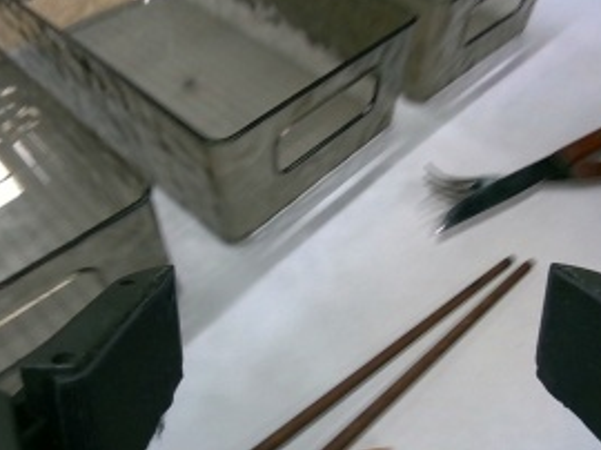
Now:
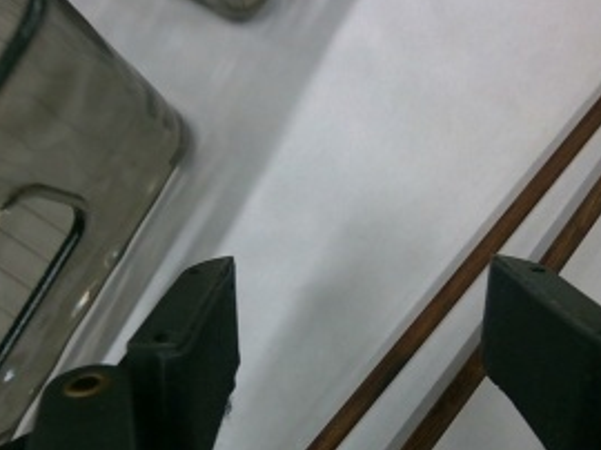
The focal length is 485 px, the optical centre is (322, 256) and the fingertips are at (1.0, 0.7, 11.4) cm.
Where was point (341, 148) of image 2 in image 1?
[263, 321]
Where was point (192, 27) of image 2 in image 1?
[201, 241]
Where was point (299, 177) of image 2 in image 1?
[233, 330]
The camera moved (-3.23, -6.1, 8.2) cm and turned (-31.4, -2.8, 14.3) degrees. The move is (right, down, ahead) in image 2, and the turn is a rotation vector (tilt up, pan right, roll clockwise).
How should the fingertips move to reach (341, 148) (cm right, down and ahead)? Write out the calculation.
In image 1: (263, 321)
Lens distortion: small
Without the rotation = (263, 321) rotated by (31.4, 2.8, -14.3) degrees = (268, 57)
Parallax in y = 57 − 148 = -91 px
Pixels from centre = 57 − 256 = -199 px
Depth = (focal length × move down − pixels from centre × move ahead) ÷ parallax = (485 × (-6.1) − (-199) × 8.2) ÷ (-91) = (-2958.5 − (-1631.8)) ÷ (-91) = -1326.7 ÷ (-91) = 14.6 cm
Right of the camera = (x − centre x) × depth ÷ focal length = (341 − 322) × 14.6 ÷ 485 = 0.6 cm
Down from the camera = (y − centre y) × depth ÷ focal length = (148 − 256) × 14.6 ÷ 485 = -3.3 cm
From the fingertips = (right, down, depth) − fingertips = (0.6, -3.3, 14.6) − (1.0, 0.7, 11.4) = (-0.4, -4.0, 3.2) cm
Between the fingers? no
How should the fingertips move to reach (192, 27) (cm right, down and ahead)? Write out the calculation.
In image 1: (201, 241)
Lens distortion: small
Without the rotation = (201, 241) rotated by (31.4, 2.8, -14.3) degrees = (171, -19)
Parallax in y = -19 − 27 = -46 px
Pixels from centre = -19 − 256 = -275 px
Depth = (focal length × move down − pixels from centre × move ahead) ÷ parallax = (485 × (-6.1) − (-275) × 8.2) ÷ (-46) = (-2958.5 − (-2255)) ÷ (-46) = -703.5 ÷ (-46) = 15.3 cm
Right of the camera = (x − centre x) × depth ÷ focal length = (192 − 322) × 15.3 ÷ 485 = -4.1 cm
Down from the camera = (y − centre y) × depth ÷ focal length = (27 − 256) × 15.3 ÷ 485 = -7.2 cm
From the fingertips = (right, down, depth) − fingertips = (-4.1, -7.2, 15.3) − (1.0, 0.7, 11.4) = (-5.1, -7.9, 3.9) cm
Between the fingers? no
